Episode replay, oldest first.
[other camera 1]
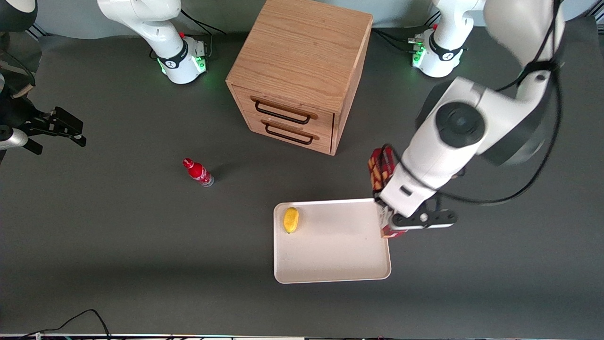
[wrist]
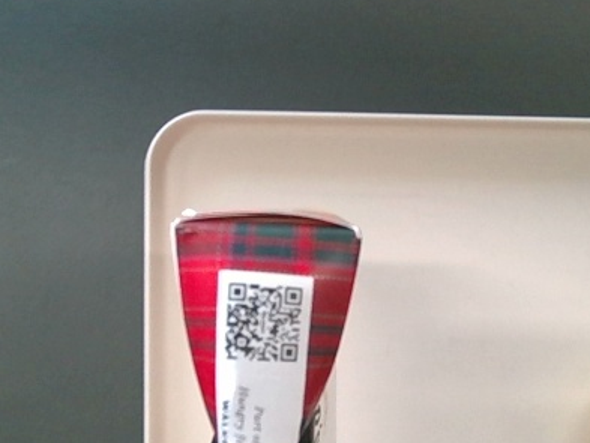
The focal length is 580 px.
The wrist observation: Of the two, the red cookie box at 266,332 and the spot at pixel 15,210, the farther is the spot at pixel 15,210.
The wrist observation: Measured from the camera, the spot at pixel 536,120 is 367 mm away.
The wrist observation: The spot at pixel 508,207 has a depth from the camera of 366 mm.
